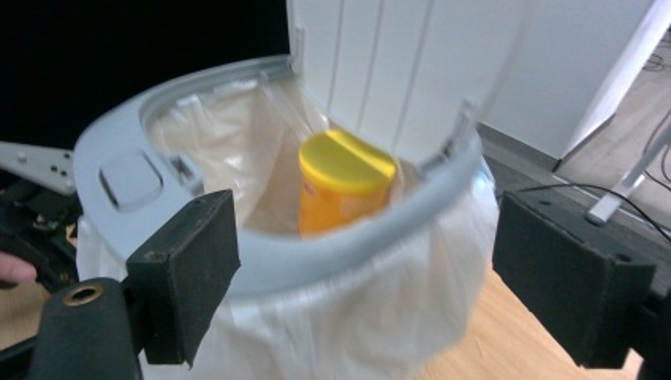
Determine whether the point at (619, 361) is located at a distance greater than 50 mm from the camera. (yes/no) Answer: yes
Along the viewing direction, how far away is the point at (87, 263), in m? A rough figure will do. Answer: ~0.16 m
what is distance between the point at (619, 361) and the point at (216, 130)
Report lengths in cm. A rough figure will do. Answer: ~25 cm
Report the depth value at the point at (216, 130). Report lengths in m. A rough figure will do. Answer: ~0.26 m
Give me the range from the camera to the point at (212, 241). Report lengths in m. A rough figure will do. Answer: ~0.08 m
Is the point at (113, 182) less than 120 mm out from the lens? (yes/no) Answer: no
